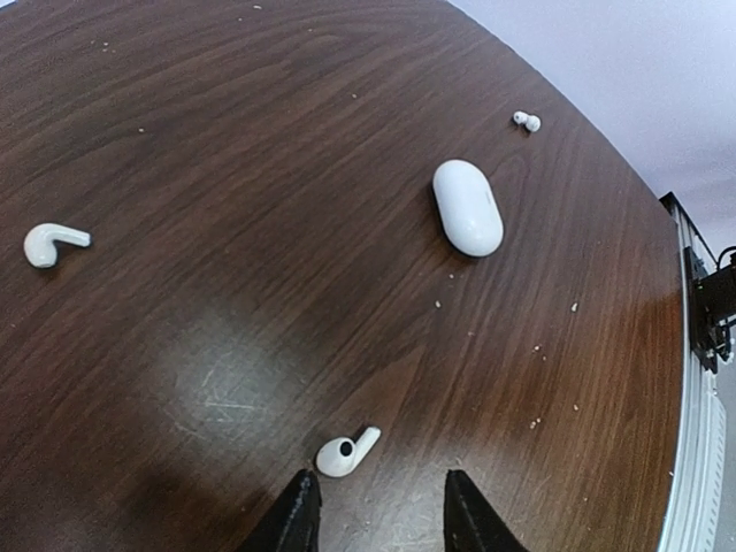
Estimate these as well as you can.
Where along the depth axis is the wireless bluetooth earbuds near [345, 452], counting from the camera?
Approx. 148mm
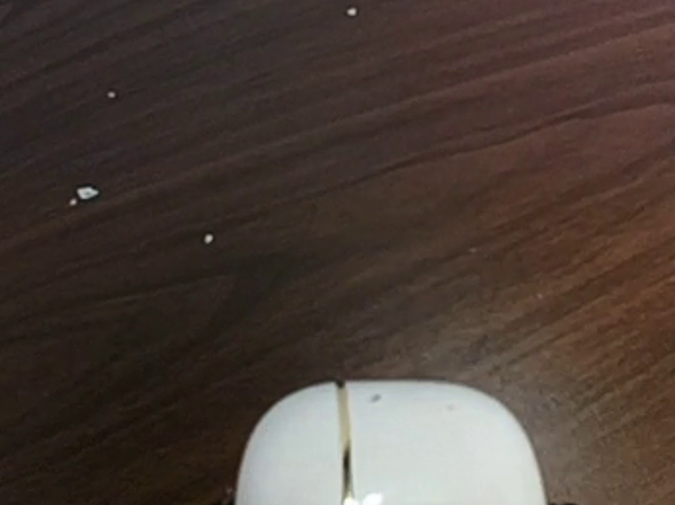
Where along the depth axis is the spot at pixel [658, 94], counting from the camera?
Approx. 257mm
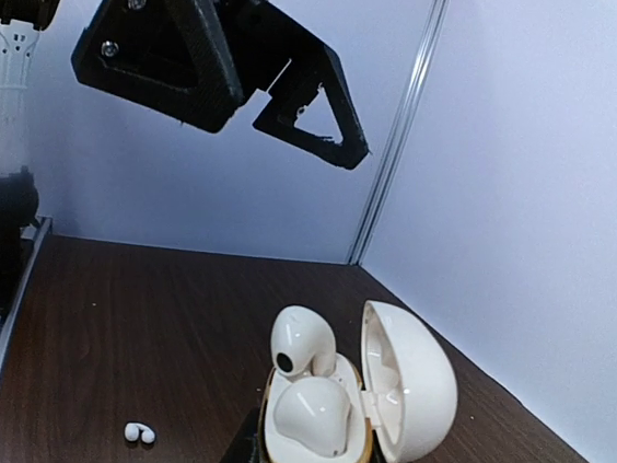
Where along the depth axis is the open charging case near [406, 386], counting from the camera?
Approx. 65mm
